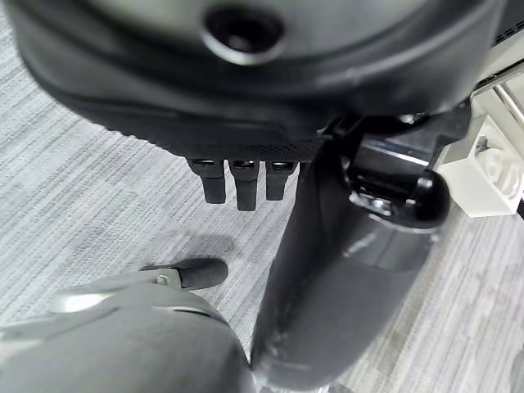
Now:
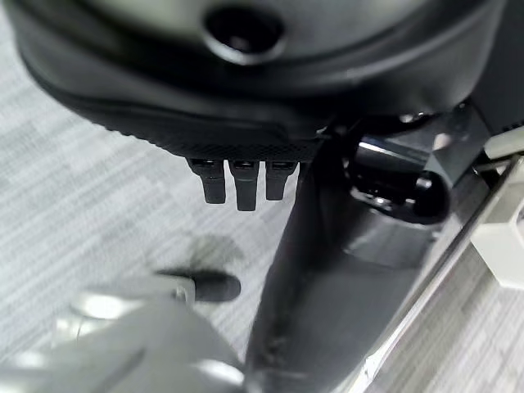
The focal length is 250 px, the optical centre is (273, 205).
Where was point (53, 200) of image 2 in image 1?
[14, 219]
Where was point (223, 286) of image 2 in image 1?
[211, 269]
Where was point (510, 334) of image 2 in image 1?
[483, 258]
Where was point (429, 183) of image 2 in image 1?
on the gripper
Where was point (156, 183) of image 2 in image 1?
[120, 182]
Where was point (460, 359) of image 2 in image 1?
[442, 289]
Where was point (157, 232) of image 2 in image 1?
[133, 230]
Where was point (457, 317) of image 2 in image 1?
[433, 252]
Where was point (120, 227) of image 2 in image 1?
[93, 233]
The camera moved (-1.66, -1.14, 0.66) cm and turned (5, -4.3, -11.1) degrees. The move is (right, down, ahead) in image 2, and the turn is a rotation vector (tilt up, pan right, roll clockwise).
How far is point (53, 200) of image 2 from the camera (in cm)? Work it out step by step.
Same point in image 1: (14, 219)
Lens distortion: small
Without the rotation = (14, 219) rotated by (-5, 4.3, 11.1) degrees = (50, 194)
Parallax in y = 194 - 200 = -6 px, too small to triangulate
Depth ≈ 51.7 cm
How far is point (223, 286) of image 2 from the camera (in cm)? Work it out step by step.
Same point in image 1: (211, 269)
Lens distortion: small
Without the rotation = (211, 269) rotated by (-5, 4.3, 11.1) degrees = (216, 280)
Parallax in x = 216 - 223 = -7 px, too small to triangulate
Depth ≈ 57.4 cm
